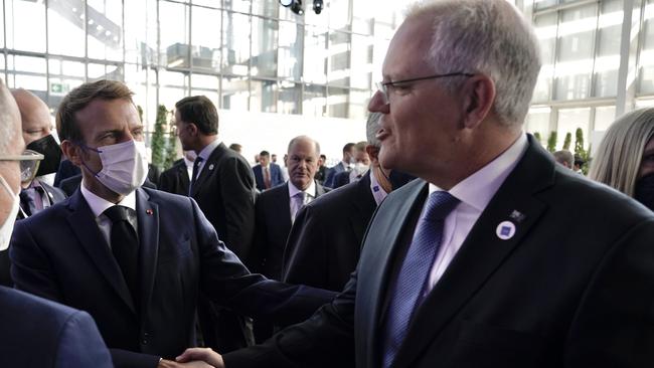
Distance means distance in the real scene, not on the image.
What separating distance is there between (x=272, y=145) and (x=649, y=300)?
55.9 feet

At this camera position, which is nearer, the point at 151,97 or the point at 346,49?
the point at 151,97

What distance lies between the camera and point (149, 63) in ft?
52.5

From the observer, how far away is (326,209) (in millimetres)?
2426

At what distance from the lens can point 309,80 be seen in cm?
1870

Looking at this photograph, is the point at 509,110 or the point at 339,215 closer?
the point at 509,110

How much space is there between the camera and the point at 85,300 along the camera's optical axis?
5.74 ft

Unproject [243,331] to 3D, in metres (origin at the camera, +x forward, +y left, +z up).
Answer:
(3.03, 0.52, -0.92)

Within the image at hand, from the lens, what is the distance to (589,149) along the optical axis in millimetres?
16141

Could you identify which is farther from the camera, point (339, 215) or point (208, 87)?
point (208, 87)

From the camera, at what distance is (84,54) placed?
15289 mm

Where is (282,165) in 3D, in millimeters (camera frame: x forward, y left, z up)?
(18078, 1675, 697)

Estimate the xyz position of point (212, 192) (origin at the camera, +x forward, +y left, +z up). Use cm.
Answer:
(408, 96, -7)

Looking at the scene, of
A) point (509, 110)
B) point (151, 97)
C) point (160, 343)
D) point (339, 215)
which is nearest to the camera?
point (509, 110)

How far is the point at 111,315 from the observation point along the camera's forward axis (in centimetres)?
178

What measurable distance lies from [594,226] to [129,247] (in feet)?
5.23

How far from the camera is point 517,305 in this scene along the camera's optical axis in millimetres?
1081

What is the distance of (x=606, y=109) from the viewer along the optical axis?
18.0 meters

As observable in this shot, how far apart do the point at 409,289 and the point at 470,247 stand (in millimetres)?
242

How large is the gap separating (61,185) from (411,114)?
3.34 metres

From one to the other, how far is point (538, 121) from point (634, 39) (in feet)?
15.3

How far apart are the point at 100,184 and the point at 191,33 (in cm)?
1604

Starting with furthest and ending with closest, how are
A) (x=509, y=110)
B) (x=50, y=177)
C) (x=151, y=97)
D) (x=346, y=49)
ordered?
(x=346, y=49) > (x=151, y=97) > (x=50, y=177) > (x=509, y=110)
